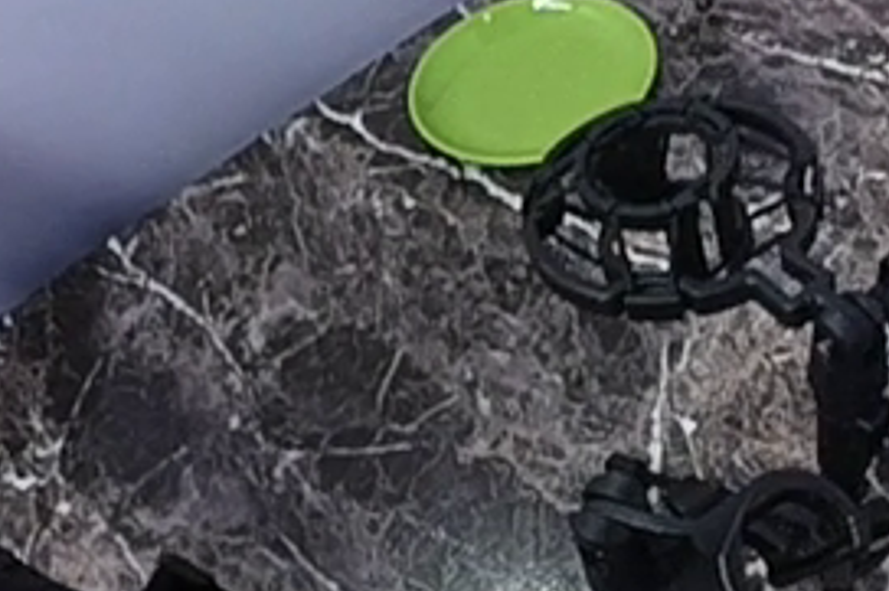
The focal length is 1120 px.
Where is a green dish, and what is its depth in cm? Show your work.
Position in the image: (508, 83)
Edges: (422, 138), (632, 11)
Span in pixels = √((632 - 422)² + (138 - 11)²) = 245 px
Real span ≈ 15.1 cm
Distance from the camera = focal length × real span / span in pixels = 1120 × 15.1 / 245 = 69.0 cm
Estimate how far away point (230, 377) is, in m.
0.585
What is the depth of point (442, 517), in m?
0.493
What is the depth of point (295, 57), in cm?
77.6
